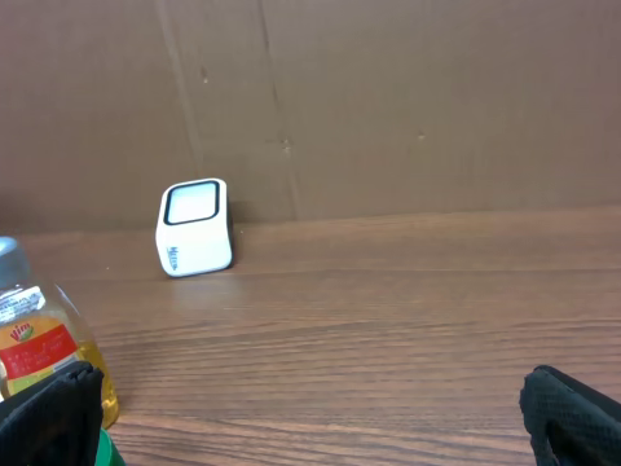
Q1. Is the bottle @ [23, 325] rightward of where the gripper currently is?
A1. No

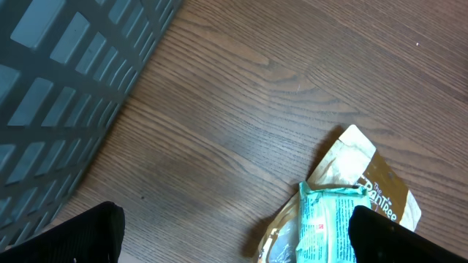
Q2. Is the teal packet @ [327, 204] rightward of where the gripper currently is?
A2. Yes

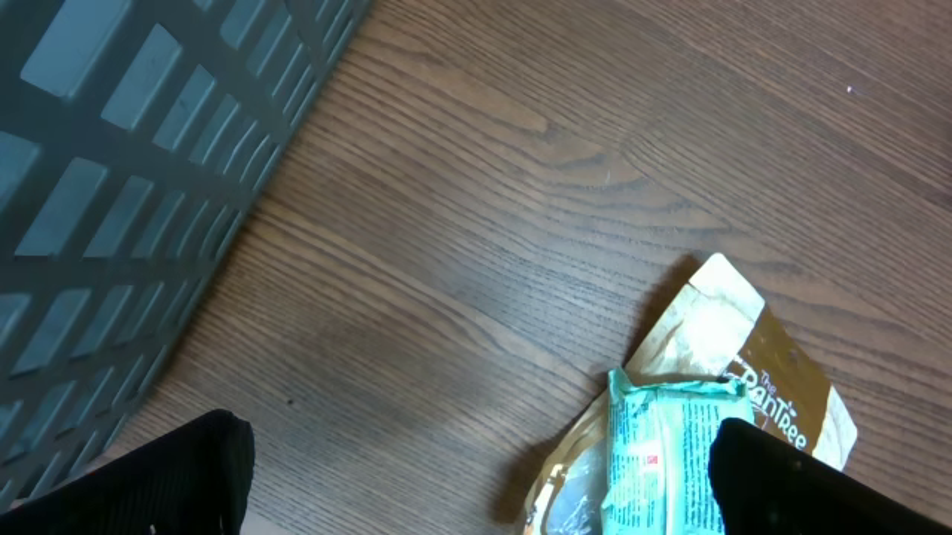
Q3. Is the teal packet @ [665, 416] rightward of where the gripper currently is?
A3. Yes

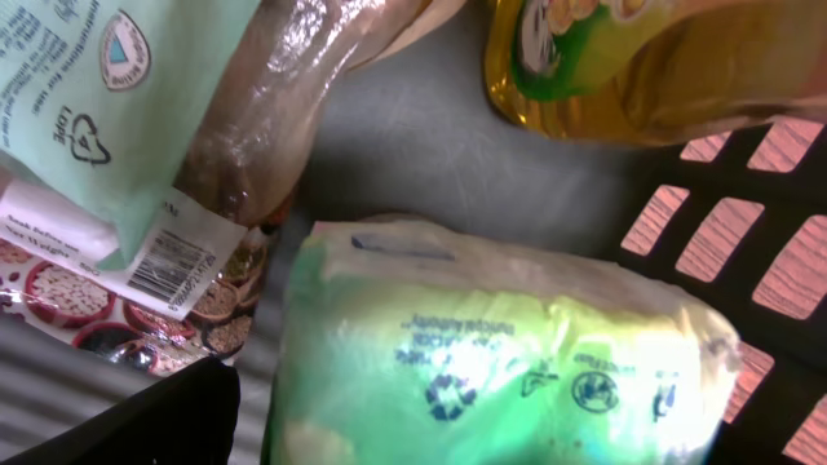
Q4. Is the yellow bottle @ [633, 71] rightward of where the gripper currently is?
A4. Yes

